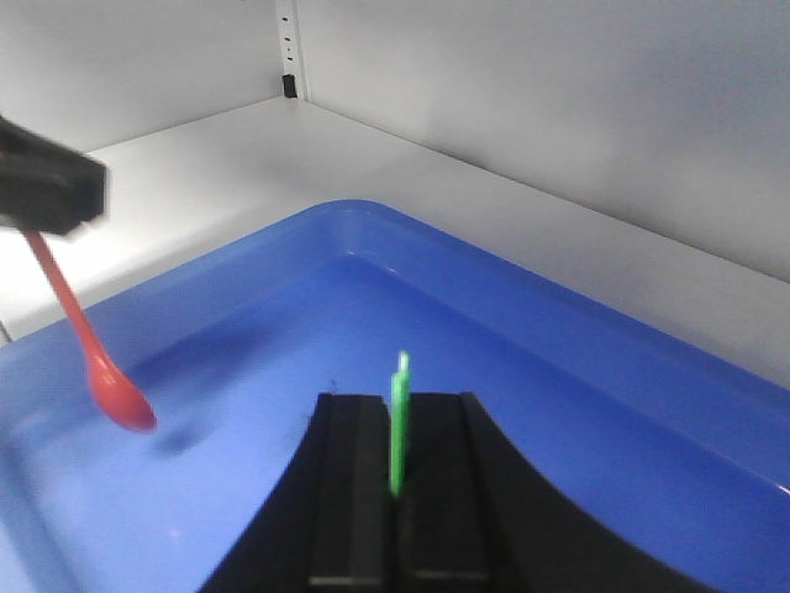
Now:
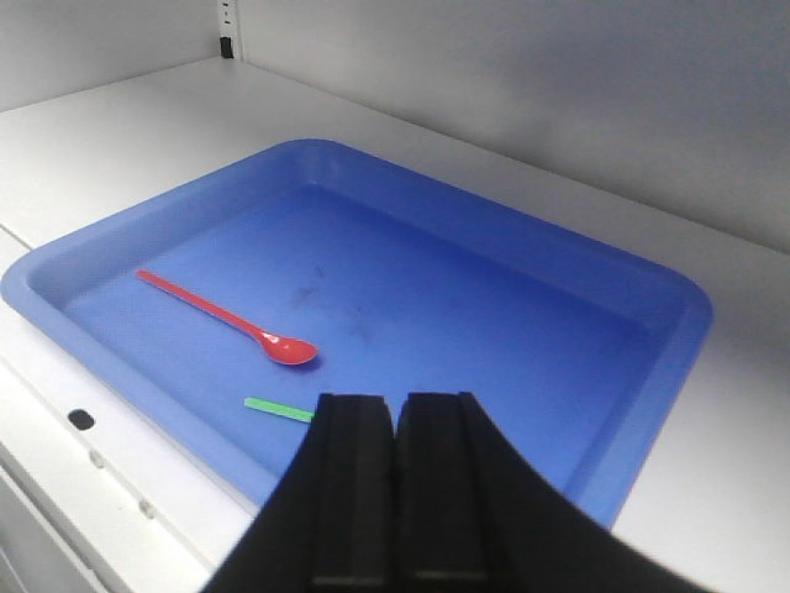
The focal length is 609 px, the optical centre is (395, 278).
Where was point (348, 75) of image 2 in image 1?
[416, 115]
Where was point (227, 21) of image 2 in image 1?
[290, 57]
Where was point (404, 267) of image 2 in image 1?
[452, 381]
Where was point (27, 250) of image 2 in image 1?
[6, 342]
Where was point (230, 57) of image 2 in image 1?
[293, 97]
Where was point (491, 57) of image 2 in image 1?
[586, 90]
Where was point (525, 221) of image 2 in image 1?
[625, 323]
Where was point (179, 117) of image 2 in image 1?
[222, 169]
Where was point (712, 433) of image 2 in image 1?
out of view
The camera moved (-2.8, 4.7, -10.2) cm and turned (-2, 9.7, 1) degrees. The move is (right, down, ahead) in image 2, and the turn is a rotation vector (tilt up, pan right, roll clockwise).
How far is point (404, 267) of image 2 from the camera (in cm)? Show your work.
Same point in image 1: (452, 381)
Lens distortion: small
Without the rotation = (452, 381) rotated by (2, -9.7, -1) degrees = (350, 359)
Shift in y = 359 - 267 = 92 px
Pixels from centre = 359 - 278 = 81 px
Depth = (focal length · move down - pixels from centre · move ahead) / shift = (609 · 4.7 - 81 · (-10.2)) / 92 = (2862.3 - (-826.2)) / 92 = 3688.5 / 92 = 40.1 cm
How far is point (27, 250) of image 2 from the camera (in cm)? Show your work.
Same point in image 1: (6, 342)
Lens distortion: small
Without the rotation = (6, 342) rotated by (2, -9.7, -1) degrees = (-155, 337)
Shift in x = -155 - 27 = -182 px
Pixels from centre = -155 - 395 = -550 px
Depth = (focal length · move right - pixels from centre · move ahead) / shift = (609 · (-2.8) - (-550) · (-10.2)) / (-182) = (-1705.2 - 5610) / (-182) = -7315.2 / (-182) = 40.2 cm
